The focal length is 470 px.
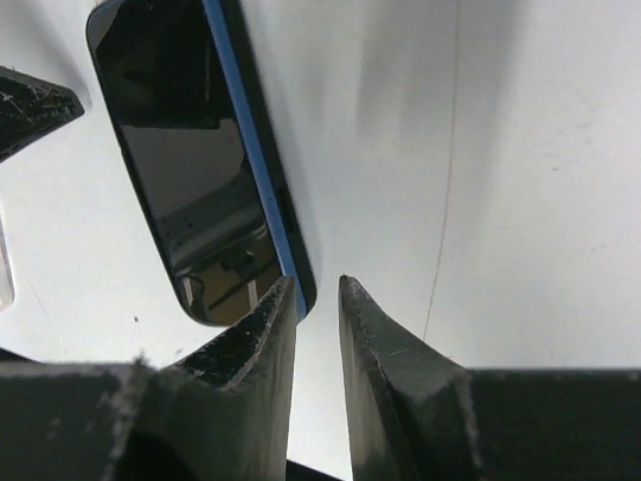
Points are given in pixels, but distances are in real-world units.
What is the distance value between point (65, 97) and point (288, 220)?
4.70 inches

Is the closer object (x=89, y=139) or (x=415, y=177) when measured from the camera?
(x=415, y=177)

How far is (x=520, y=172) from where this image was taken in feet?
0.524

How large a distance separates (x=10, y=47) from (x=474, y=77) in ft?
0.771

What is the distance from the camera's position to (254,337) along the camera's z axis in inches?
3.66

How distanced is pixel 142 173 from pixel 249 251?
62 mm

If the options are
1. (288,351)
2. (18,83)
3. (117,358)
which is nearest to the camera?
(288,351)

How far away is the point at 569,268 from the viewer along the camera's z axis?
0.165 meters

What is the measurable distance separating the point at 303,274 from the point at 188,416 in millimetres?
165

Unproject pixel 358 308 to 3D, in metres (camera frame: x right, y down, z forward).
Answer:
(0.009, 0.016, 0.110)

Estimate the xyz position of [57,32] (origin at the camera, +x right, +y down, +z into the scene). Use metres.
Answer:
(-0.129, -0.102, 0.220)

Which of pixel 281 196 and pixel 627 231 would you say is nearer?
pixel 627 231

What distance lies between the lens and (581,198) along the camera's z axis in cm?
15.5

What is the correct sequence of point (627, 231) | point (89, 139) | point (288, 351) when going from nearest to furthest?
point (288, 351) → point (627, 231) → point (89, 139)

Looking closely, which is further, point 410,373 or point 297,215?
point 297,215

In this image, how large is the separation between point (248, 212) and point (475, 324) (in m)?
0.104

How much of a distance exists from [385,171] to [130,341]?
0.198 metres

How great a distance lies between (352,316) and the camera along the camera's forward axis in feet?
0.346

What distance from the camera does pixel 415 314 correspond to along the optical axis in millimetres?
198

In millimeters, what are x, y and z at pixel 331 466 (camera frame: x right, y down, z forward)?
(6, 123, 253)

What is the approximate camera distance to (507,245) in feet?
0.560

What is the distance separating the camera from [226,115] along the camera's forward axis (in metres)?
0.182

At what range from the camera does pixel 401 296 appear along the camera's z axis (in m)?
0.197
